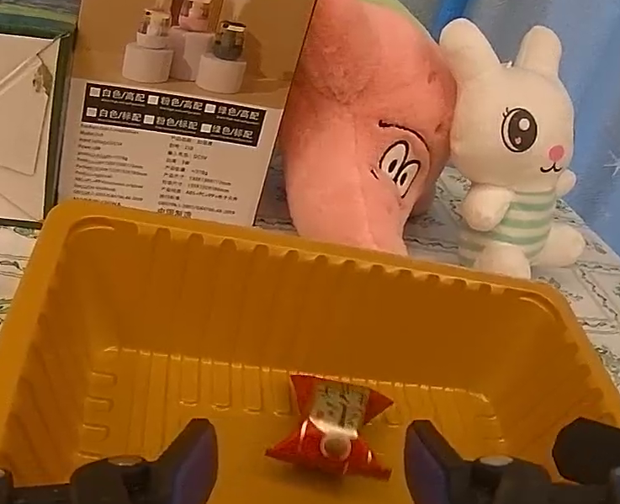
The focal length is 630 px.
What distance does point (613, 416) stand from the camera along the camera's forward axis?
0.265 m

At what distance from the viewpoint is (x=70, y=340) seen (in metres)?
0.254

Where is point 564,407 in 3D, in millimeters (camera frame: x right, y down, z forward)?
(130, 79, 296)

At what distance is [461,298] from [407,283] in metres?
0.033

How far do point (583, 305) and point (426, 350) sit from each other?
221 millimetres

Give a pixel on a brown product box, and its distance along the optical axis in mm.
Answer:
(188, 69), 357 mm

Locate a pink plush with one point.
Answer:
[373, 119]

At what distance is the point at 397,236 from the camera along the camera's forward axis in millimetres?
388

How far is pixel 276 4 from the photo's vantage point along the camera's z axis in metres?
0.346

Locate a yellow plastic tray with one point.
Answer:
(162, 305)

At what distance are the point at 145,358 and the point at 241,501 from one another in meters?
0.091

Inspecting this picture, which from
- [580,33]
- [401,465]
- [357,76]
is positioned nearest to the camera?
[401,465]

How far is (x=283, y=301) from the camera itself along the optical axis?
0.307 m

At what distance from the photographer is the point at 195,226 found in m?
0.292

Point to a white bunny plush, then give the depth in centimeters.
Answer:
(516, 145), 40.4 centimeters

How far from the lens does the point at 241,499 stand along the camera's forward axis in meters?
0.251

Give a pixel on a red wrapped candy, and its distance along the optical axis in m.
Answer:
(335, 422), 0.264 m

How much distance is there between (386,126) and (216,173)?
0.390ft

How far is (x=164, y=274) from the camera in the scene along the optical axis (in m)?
0.292

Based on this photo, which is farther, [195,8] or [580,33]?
[580,33]

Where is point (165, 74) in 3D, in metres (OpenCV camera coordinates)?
(-0.085, -0.105, 0.355)

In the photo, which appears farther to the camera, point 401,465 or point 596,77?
point 596,77
